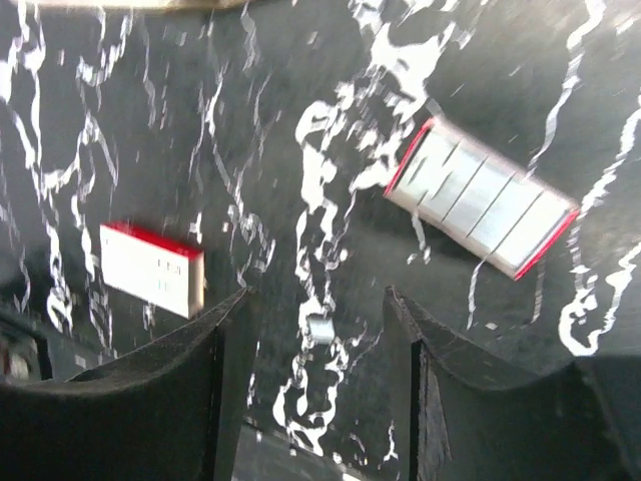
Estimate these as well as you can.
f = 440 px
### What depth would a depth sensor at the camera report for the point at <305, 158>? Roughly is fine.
21 centimetres

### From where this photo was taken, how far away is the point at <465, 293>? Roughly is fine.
20 centimetres

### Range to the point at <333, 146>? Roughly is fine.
21 centimetres

